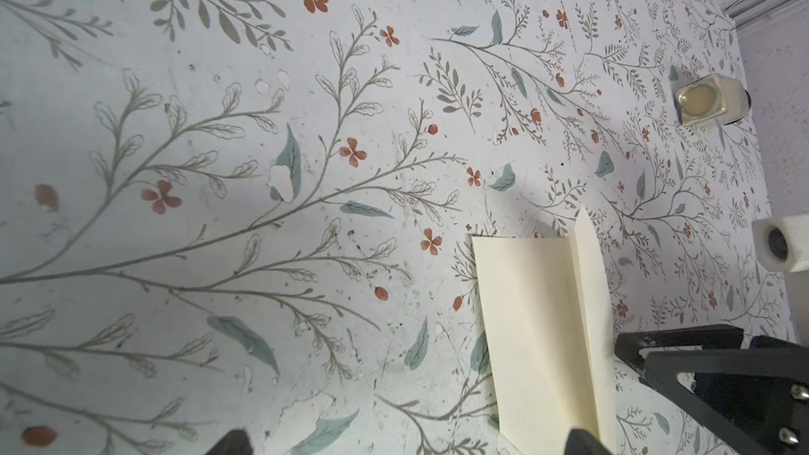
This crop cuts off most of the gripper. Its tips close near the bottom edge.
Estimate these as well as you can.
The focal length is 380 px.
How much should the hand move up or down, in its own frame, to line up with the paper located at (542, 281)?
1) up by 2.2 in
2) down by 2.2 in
2
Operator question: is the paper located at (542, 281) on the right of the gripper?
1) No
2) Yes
2
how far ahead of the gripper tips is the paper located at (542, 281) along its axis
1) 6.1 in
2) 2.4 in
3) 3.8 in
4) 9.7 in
1
